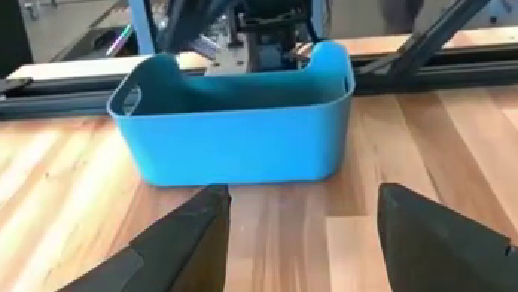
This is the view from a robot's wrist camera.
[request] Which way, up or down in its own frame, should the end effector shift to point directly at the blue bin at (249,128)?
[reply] Down.
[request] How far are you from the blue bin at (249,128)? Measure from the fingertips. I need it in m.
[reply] 0.264 m.
